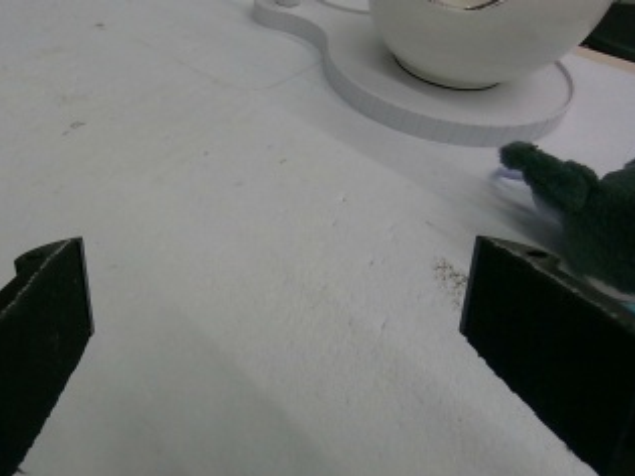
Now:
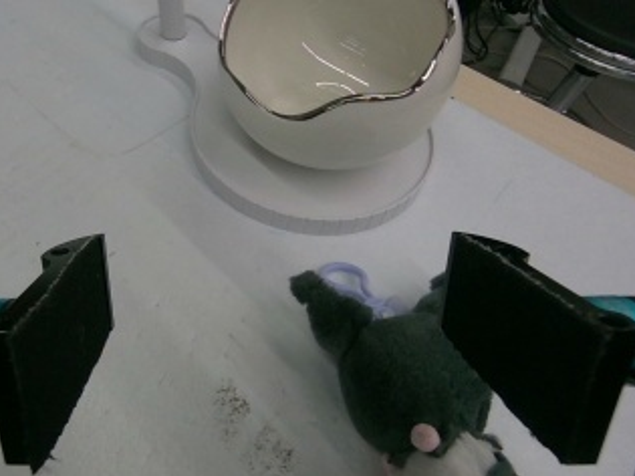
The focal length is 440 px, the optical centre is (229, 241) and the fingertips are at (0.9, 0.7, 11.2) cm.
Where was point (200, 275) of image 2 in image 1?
[378, 176]
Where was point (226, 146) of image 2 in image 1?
[371, 75]
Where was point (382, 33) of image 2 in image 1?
out of view
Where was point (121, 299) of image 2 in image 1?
[306, 195]
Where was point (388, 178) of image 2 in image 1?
[536, 99]
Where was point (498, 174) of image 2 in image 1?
out of view
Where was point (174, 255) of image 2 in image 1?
[345, 161]
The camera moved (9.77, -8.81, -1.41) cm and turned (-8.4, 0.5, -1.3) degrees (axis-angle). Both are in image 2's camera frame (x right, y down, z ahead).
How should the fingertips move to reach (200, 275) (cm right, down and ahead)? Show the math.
Same point in image 1: (378, 176)
Lens distortion: small
With the camera's turn undone = (378, 176) rotated by (8.4, -0.5, 1.3) degrees = (381, 112)
Disparity in x = 381 - 200 = 181 px
Pixels from centre = 381 - 229 = 152 px
Depth = (focal length * move right - pixels from centre * move ahead) / disparity = (440 * 9.77 - 152 * (-1.41)) / 181 = (4298.8 - (-214.32)) / 181 = 4513.12 / 181 = 24.9 cm
Right of the camera = (x - centre x) * depth / focal length = (200 - 229) * 24.9 / 440 = -1.6 cm
Down from the camera = (y - centre y) * depth / focal length = (275 - 241) * 24.9 / 440 = 1.9 cm
From the fingertips = (right, down, depth) - fingertips = (-1.6, 1.9, 24.9) - (0.9, 0.7, 11.2) = (-2.5, 1.2, 13.7) cm
Is that point where the fingertips would close? no
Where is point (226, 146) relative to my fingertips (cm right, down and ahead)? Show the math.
Same point in image 1: (371, 75)
Lens distortion: small
With the camera's turn undone = (371, 75) rotated by (8.4, -0.5, 1.3) degrees = (381, 1)
Disparity in x = 381 - 226 = 155 px
Pixels from centre = 381 - 229 = 152 px
Depth = (focal length * move right - pixels from centre * move ahead) / disparity = (440 * 9.77 - 152 * (-1.41)) / 155 = (4298.8 - (-214.32)) / 155 = 4513.12 / 155 = 29.1 cm
Right of the camera = (x - centre x) * depth / focal length = (226 - 229) * 29.1 / 440 = -0.2 cm
Down from the camera = (y - centre y) * depth / focal length = (146 - 241) * 29.1 / 440 = -6.3 cm
From the fingertips = (right, down, depth) - fingertips = (-0.2, -6.3, 29.1) - (0.9, 0.7, 11.2) = (-1.1, -7.0, 17.9) cm
Is that point where the fingertips would close? no
